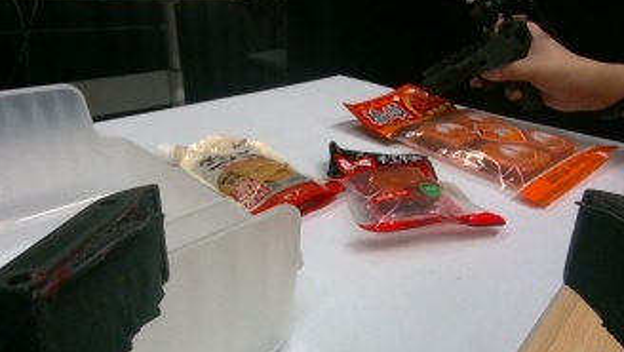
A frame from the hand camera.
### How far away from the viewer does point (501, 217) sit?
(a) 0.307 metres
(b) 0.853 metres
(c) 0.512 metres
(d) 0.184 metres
(a) 0.307 metres

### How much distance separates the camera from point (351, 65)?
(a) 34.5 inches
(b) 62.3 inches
(b) 62.3 inches

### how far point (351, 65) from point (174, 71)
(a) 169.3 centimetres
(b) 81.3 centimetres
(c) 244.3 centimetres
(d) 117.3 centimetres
(b) 81.3 centimetres

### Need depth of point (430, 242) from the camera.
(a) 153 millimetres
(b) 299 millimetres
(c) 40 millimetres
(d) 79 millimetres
(b) 299 millimetres

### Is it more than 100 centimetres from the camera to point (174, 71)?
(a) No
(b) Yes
(b) Yes

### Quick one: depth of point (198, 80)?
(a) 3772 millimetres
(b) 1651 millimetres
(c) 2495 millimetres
(c) 2495 millimetres

